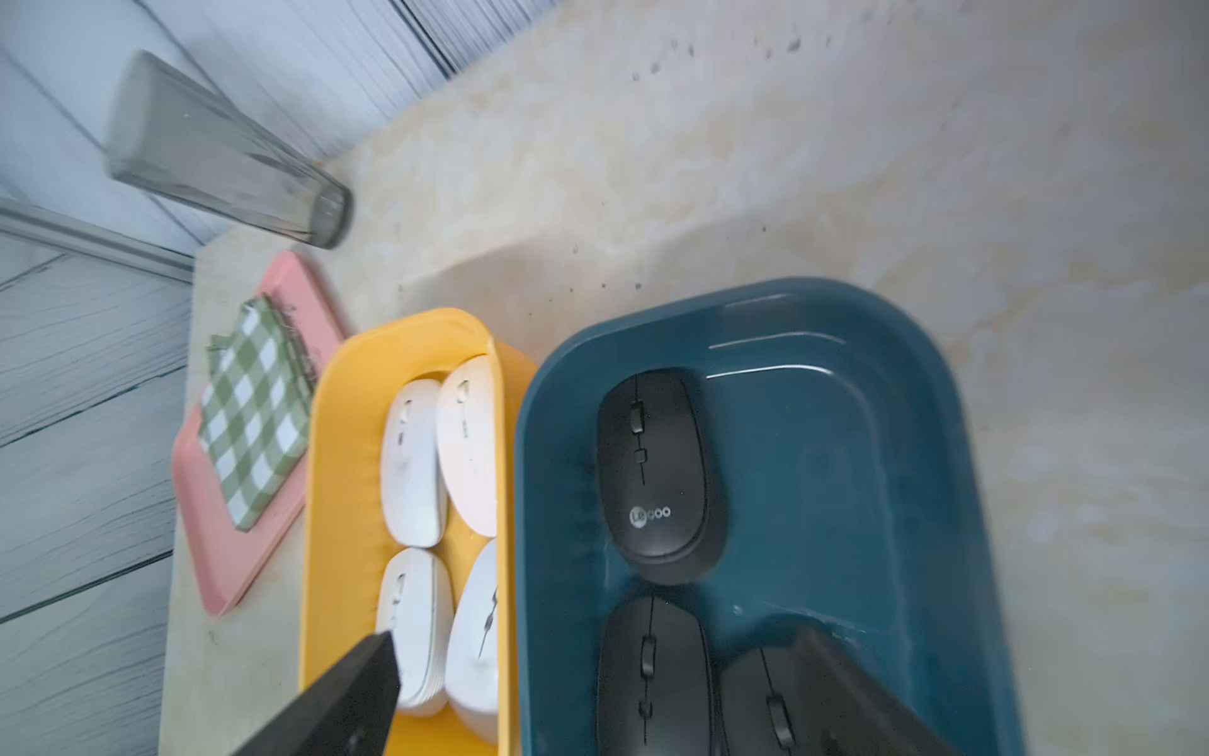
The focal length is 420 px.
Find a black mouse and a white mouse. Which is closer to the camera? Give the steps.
Black mouse: at (657, 470), depth ≈ 19.2 cm
White mouse: at (413, 486), depth ≈ 26.8 cm
Depths: 19.2 < 26.8
Closer: black mouse
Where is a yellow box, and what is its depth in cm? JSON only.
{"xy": [422, 344], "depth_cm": 25.6}
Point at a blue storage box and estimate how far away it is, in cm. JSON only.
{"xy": [828, 411], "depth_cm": 18.7}
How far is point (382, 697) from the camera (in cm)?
8.6
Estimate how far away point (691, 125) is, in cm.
23.6
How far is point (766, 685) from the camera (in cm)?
17.5
